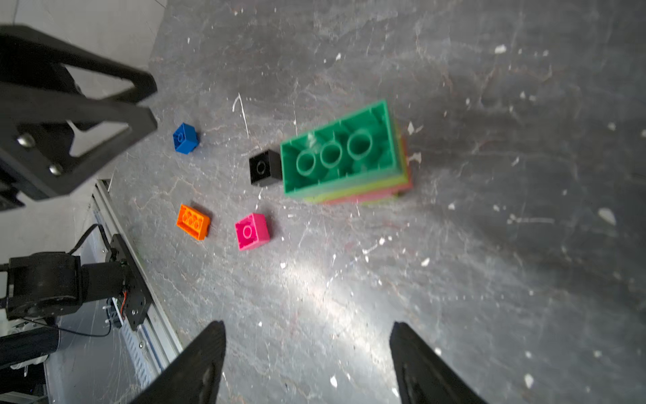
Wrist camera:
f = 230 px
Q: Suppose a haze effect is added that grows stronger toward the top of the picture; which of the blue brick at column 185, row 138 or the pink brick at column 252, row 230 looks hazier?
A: The blue brick.
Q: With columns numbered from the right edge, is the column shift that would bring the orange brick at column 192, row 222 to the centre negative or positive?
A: Negative.
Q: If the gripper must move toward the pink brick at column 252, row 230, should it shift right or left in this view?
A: Left.
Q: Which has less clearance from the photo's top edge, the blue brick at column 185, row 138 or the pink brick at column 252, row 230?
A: The blue brick.
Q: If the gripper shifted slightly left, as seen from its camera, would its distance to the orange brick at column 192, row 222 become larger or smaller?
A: Smaller.
